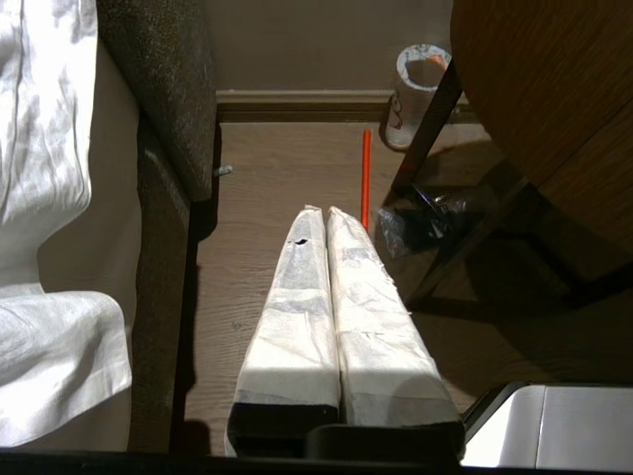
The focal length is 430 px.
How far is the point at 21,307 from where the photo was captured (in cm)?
17.4

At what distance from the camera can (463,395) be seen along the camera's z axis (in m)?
0.692

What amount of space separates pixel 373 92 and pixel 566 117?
0.603m

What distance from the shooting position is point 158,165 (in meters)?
0.483

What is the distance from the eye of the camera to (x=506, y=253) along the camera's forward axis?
0.774m

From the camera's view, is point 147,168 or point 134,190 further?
point 147,168

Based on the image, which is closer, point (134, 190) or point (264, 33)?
point (134, 190)

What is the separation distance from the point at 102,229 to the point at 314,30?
51.9 cm

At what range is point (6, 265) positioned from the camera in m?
0.192

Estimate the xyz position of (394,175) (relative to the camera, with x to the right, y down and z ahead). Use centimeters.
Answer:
(15.1, -12.2, 85.1)

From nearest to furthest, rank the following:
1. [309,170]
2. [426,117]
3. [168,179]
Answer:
1. [168,179]
2. [426,117]
3. [309,170]

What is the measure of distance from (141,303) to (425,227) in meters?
0.539

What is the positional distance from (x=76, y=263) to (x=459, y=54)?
1.104 feet

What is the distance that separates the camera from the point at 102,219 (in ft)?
1.068

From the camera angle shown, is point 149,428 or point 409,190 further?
point 409,190

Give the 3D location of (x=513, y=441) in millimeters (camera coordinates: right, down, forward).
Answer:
(194, 201, 427)

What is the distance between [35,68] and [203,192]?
1.406 feet

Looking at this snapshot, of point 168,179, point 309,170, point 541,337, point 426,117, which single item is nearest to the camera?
point 168,179

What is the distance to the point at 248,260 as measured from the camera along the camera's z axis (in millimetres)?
752

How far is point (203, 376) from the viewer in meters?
0.668

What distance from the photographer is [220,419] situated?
2.121 ft

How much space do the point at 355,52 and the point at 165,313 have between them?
538 mm

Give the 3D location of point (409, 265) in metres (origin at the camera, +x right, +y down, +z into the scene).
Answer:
(0.164, 0.051, 0.769)
